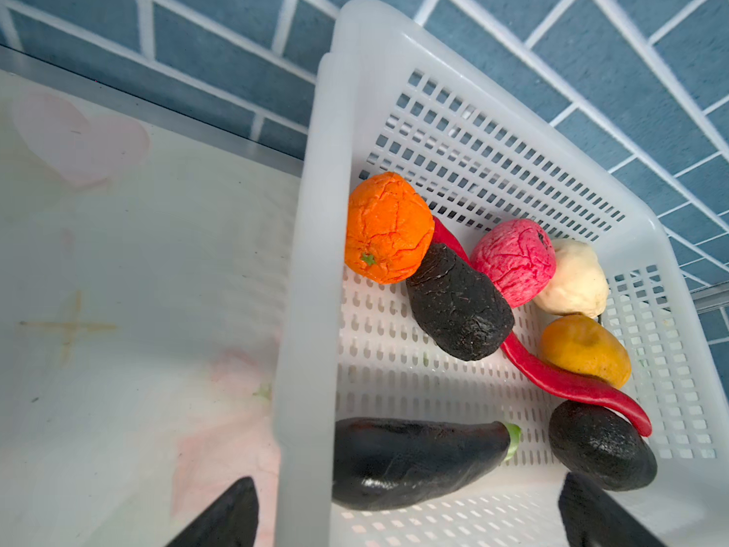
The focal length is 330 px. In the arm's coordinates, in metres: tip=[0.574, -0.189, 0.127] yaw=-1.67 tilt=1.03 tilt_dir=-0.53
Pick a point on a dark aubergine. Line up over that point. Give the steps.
Dark aubergine: pixel (400, 462)
Going straight down, the gripper lands at: (287, 478)
Gap right in the picture ≈ 0.038 m
Gap up in the picture ≈ 0.007 m
Picture right, in the arm's axes = (cos(yaw), sin(yaw)) = (cos(-1.67), sin(-1.67)) = (-0.099, -0.995)
Picture up, in the arm's axes = (-sin(yaw), cos(yaw)) = (0.995, -0.099)
Move = gap right * picture right + gap up * picture up = 0.038 * (-0.099, -0.995) + 0.007 * (0.995, -0.099) = (0.003, -0.039) m
Goal = tip + move = (0.574, -0.189) + (0.003, -0.039) = (0.577, -0.228) m
Distance to move = sqrt(0.003^2 + (-0.039)^2) = 0.039 m
Lined up to begin with (within 0.02 m)? 0.039 >= 0.02, so no
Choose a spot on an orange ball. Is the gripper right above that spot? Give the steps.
Orange ball: pixel (390, 220)
Going straight down, the gripper lands at: (287, 478)
Gap right in the picture ≈ 0.020 m
Gap up in the picture ≈ 0.123 m
Picture right, in the arm's axes = (cos(yaw), sin(yaw)) = (cos(-1.67), sin(-1.67)) = (-0.099, -0.995)
Picture up, in the arm's axes = (-sin(yaw), cos(yaw)) = (0.995, -0.099)
Move = gap right * picture right + gap up * picture up = 0.020 * (-0.099, -0.995) + 0.123 * (0.995, -0.099) = (0.120, -0.032) m
Goal = tip + move = (0.574, -0.189) + (0.120, -0.032) = (0.694, -0.221) m
Distance to move = sqrt(0.120^2 + (-0.032)^2) = 0.124 m
Lined up (within 0.02 m)? 0.124 >= 0.02, so no
